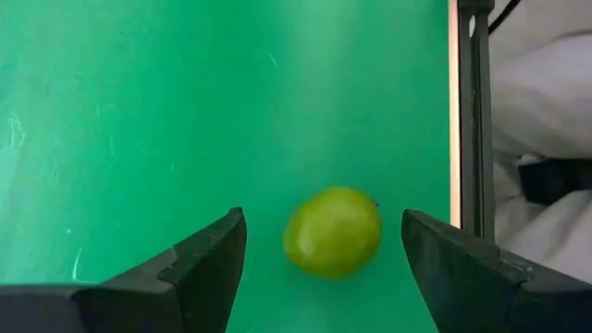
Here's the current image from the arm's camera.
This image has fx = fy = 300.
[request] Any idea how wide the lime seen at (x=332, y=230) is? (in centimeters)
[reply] 4.7
